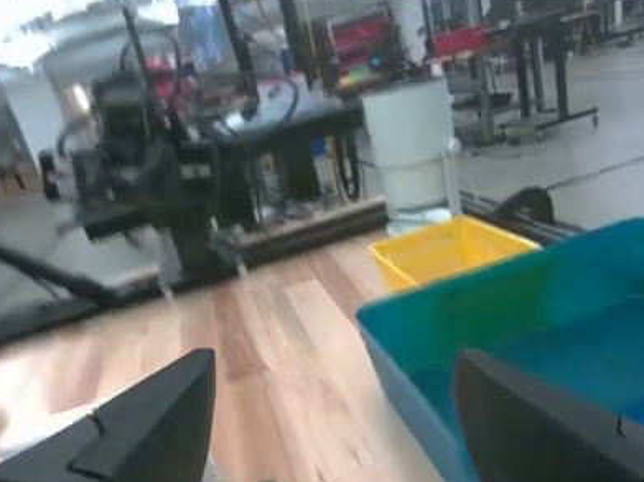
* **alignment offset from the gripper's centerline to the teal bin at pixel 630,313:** right by 264 millimetres / down by 119 millimetres
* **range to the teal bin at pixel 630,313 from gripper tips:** 410 millimetres
